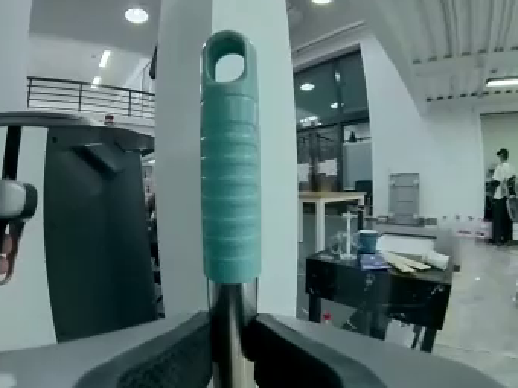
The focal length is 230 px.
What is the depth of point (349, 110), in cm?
555.8
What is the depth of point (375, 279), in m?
0.640
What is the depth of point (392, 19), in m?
1.682
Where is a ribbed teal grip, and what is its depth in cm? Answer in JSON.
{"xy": [227, 127], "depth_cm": 9.7}
